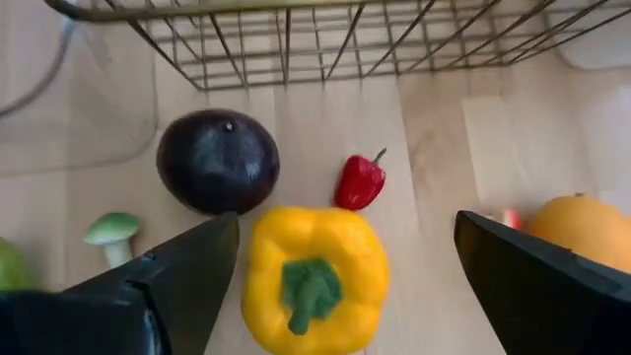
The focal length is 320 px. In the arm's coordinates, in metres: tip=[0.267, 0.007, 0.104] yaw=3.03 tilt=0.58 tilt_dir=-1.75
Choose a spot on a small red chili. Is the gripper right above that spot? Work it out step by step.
Small red chili: at (360, 181)
Going straight down, the gripper lands at: (335, 237)
Error right in the picture: about 0.021 m
Error up in the picture: about 0.037 m
Picture right, in the arm's axes = (cos(yaw), sin(yaw)) = (cos(3.03), sin(3.03)) = (-0.994, 0.111)
Picture up, in the arm's axes = (-sin(yaw), cos(yaw)) = (-0.111, -0.994)
Move = error right * picture right + error up * picture up = 0.021 * (-0.994, 0.111) + 0.037 * (-0.111, -0.994) = (-0.025, -0.034) m
New position = tip + move = (0.267, 0.007) + (-0.025, -0.034) = (0.242, -0.027) m
Length of the move = sqrt((-0.025)^2 + (-0.034)^2) = 0.042 m
Lined up (within 0.02 m)? 0.042 >= 0.02, so no
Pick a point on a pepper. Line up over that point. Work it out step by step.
Pepper: at (315, 276)
Going straight down, the gripper lands at: (335, 237)
Error right in the picture: about -0.009 m
Error up in the picture: about -0.017 m
Picture right, in the arm's axes = (cos(yaw), sin(yaw)) = (cos(3.03), sin(3.03)) = (-0.994, 0.111)
Picture up, in the arm's axes = (-sin(yaw), cos(yaw)) = (-0.111, -0.994)
Move = error right * picture right + error up * picture up = -0.009 * (-0.994, 0.111) + (-0.017) * (-0.111, -0.994) = (0.011, 0.016) m
New position = tip + move = (0.267, 0.007) + (0.011, 0.016) = (0.278, 0.023) m
Length of the move = sqrt(0.011^2 + 0.016^2) = 0.019 m
Lined up to begin with (within 0.02 m)? 0.019 < 0.02, so yes
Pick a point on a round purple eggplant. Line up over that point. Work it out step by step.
Round purple eggplant: at (218, 161)
Going straight down, the gripper lands at: (335, 237)
Error right in the picture: about -0.059 m
Error up in the picture: about 0.040 m
Picture right, in the arm's axes = (cos(yaw), sin(yaw)) = (cos(3.03), sin(3.03)) = (-0.994, 0.111)
Picture up, in the arm's axes = (-sin(yaw), cos(yaw)) = (-0.111, -0.994)
Move = error right * picture right + error up * picture up = -0.059 * (-0.994, 0.111) + 0.040 * (-0.111, -0.994) = (0.054, -0.046) m
New position = tip + move = (0.267, 0.007) + (0.054, -0.046) = (0.321, -0.039) m
Length of the move = sqrt(0.054^2 + (-0.046)^2) = 0.071 m
Lined up to begin with (within 0.02 m)? 0.071 >= 0.02, so no
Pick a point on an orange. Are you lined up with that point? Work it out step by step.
Orange: at (582, 229)
Going straight down, the gripper lands at: (335, 237)
Error right in the picture: about 0.151 m
Error up in the picture: about 0.007 m
Picture right, in the arm's axes = (cos(yaw), sin(yaw)) = (cos(3.03), sin(3.03)) = (-0.994, 0.111)
Picture up, in the arm's axes = (-sin(yaw), cos(yaw)) = (-0.111, -0.994)
Move = error right * picture right + error up * picture up = 0.151 * (-0.994, 0.111) + 0.007 * (-0.111, -0.994) = (-0.151, 0.010) m
New position = tip + move = (0.267, 0.007) + (-0.151, 0.010) = (0.116, 0.017) m
Length of the move = sqrt((-0.151)^2 + 0.010^2) = 0.151 m
Lined up (within 0.02 m)? 0.151 >= 0.02, so no
